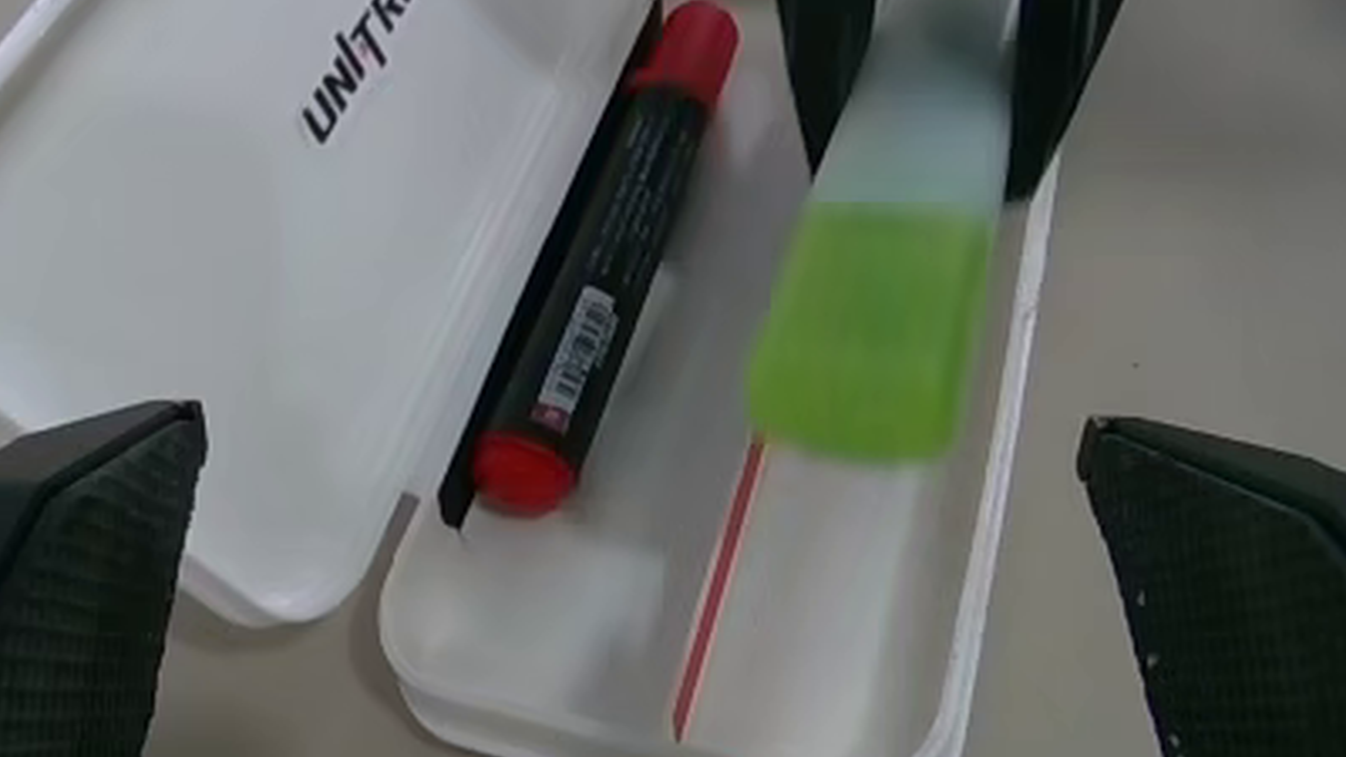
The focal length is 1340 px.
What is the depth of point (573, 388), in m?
0.219
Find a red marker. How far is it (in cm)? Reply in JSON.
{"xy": [529, 455], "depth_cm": 21.3}
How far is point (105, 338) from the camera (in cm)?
17.8
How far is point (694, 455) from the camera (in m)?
0.227
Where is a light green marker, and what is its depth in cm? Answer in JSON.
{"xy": [873, 328], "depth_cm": 16.1}
